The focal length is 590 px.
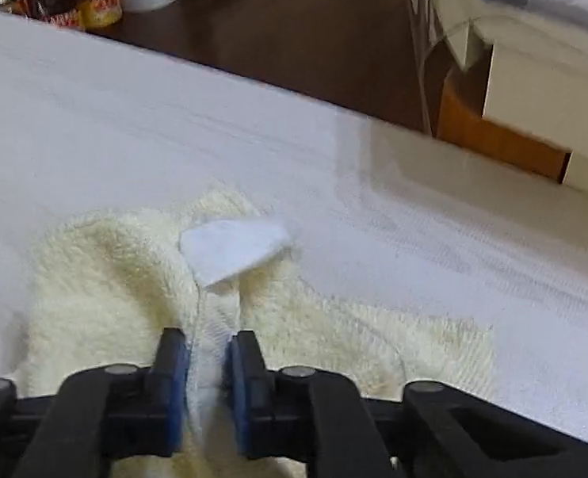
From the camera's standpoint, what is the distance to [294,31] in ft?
6.046

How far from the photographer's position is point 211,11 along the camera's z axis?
78.14 inches

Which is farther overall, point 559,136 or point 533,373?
point 559,136

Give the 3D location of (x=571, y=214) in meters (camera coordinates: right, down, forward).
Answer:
(0.136, -0.010, 0.264)

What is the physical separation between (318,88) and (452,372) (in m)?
1.471

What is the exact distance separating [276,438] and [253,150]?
226 millimetres

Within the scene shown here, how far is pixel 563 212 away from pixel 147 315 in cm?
20.6

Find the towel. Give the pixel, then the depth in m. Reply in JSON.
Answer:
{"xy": [107, 273], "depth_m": 0.162}

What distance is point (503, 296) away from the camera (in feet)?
0.761

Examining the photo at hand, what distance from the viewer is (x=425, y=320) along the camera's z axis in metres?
0.219

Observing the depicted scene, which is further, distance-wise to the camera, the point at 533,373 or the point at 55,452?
the point at 533,373

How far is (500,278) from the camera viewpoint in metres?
0.239

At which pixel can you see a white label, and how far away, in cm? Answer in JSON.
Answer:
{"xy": [234, 245], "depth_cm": 17.5}

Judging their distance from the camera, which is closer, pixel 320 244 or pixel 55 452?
pixel 55 452

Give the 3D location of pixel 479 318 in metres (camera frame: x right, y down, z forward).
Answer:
(0.074, 0.031, 0.225)

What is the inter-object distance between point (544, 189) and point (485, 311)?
88 millimetres

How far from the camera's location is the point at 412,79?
1604 mm

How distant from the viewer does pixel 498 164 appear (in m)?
0.293

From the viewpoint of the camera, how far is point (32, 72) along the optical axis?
0.387 m
